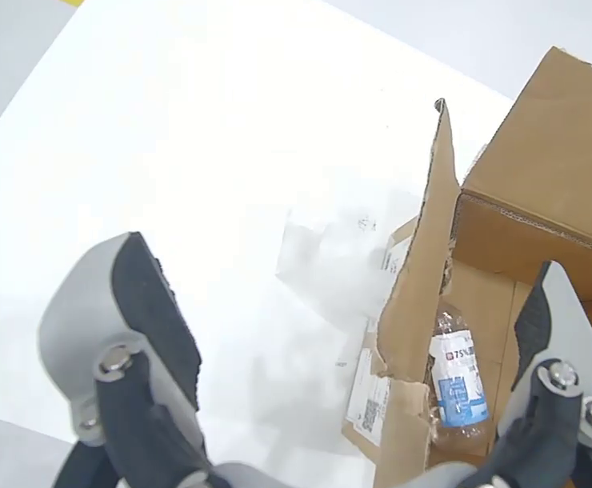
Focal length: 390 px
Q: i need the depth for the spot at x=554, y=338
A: 84 mm.
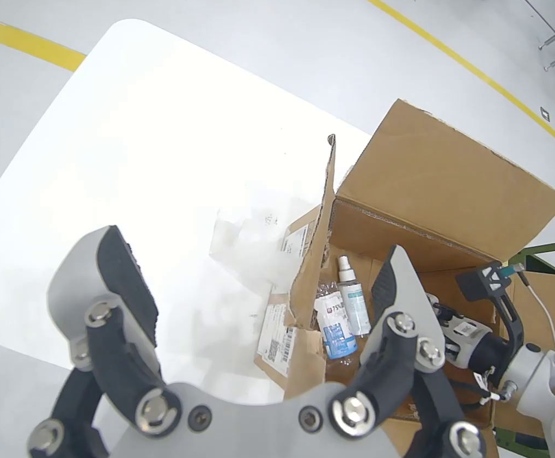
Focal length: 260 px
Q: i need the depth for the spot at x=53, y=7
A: 1007 mm.
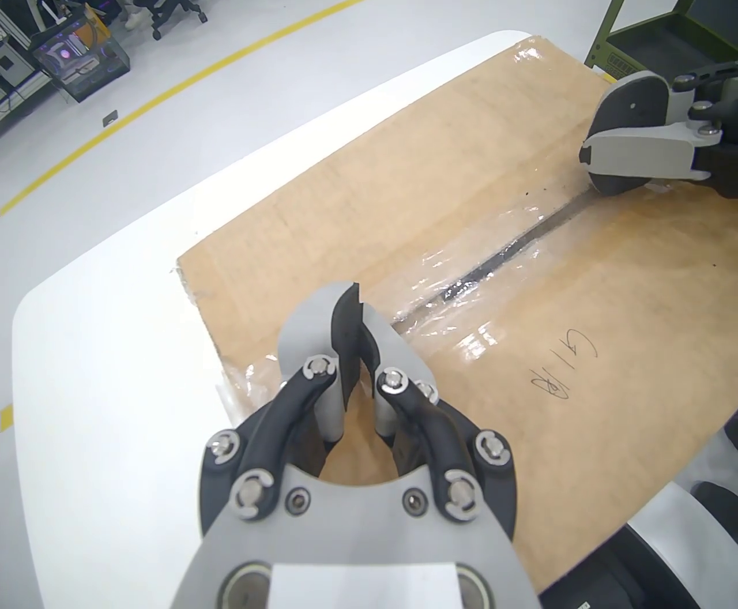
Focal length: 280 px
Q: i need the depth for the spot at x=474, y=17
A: 1456 mm.
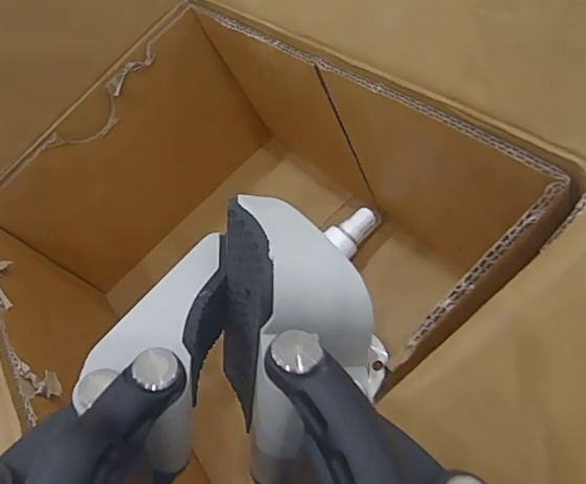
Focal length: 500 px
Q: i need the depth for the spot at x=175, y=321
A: 98 mm.
